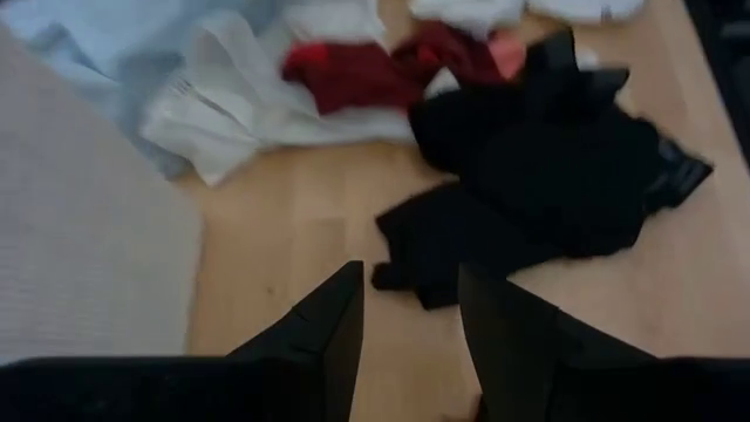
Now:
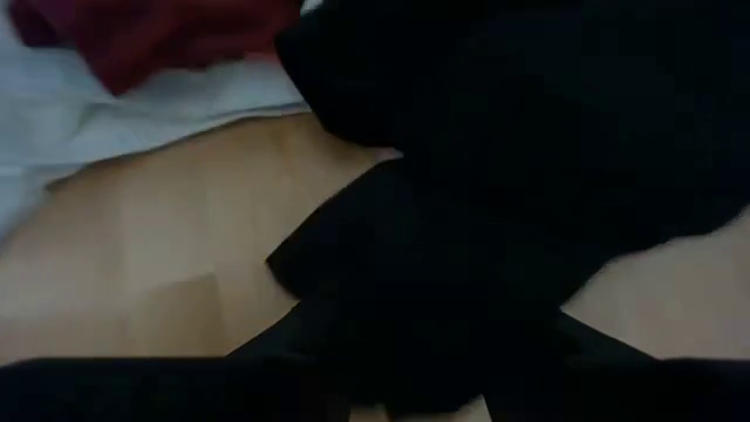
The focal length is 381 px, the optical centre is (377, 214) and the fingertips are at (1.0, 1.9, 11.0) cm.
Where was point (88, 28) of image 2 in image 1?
[323, 82]
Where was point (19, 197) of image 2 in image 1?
[246, 156]
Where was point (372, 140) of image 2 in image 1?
[447, 168]
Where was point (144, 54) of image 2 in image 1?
[342, 98]
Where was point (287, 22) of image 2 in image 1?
[416, 98]
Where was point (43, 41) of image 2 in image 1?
[295, 80]
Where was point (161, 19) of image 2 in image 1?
[356, 84]
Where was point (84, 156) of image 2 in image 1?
[286, 141]
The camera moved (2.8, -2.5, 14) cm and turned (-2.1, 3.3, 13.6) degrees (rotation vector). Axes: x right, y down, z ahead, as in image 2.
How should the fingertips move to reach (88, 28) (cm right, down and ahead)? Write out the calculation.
Same point in image 1: (323, 82)
Lens distortion: small
Corrected for the turn = (323, 82) rotated by (2.1, -3.3, -13.6) degrees = (268, 84)
Shift in x = 268 - 88 = 180 px
Pixels from centre = 268 - 377 = -109 px
Depth = (focal length * move right - pixels from centre * move ahead) / shift = (381 * 2.8 - (-109) * 14) / 180 = (1066.8 - (-1526)) / 180 = 2592.8 / 180 = 14.4 cm
Right of the camera ~ -11.1 cm
Down from the camera ~ -7.1 cm
From the fingertips = (right, down, depth) - fingertips = (-11.1, -7.1, 14.4) - (1.0, 1.9, 11.0) = (-12.1, -9.0, 3.4) cm
Between the fingers? no
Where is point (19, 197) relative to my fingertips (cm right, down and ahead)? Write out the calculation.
Same point in image 1: (246, 156)
Lens distortion: small
Corrected for the turn = (246, 156) rotated by (2.1, -3.3, -13.6) degrees = (208, 176)
Shift in x = 208 - 19 = 189 px
Pixels from centre = 208 - 377 = -169 px
Depth = (focal length * move right - pixels from centre * move ahead) / shift = (381 * 2.8 - (-169) * 14) / 189 = (1066.8 - (-2366)) / 189 = 3432.8 / 189 = 18.2 cm
Right of the camera ~ -17.4 cm
Down from the camera ~ -0.8 cm
From the fingertips = (right, down, depth) - fingertips = (-17.4, -0.8, 18.2) - (1.0, 1.9, 11.0) = (-18.4, -2.7, 7.2) cm
Between the fingers? no
